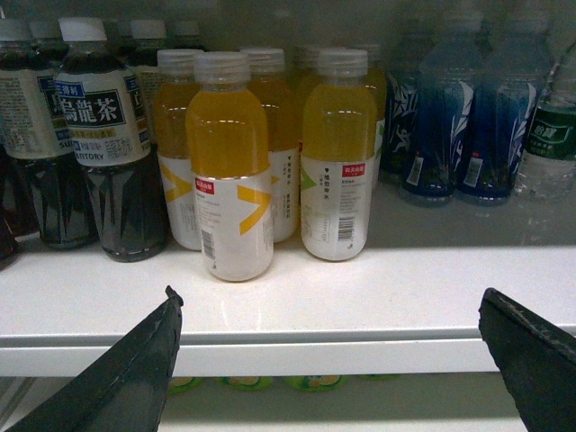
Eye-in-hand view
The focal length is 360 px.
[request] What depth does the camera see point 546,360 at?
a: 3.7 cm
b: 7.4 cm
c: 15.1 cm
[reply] b: 7.4 cm
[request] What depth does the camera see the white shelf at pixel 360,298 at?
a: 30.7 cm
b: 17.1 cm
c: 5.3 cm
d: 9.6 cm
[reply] a: 30.7 cm
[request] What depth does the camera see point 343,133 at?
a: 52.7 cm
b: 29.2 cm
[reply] b: 29.2 cm
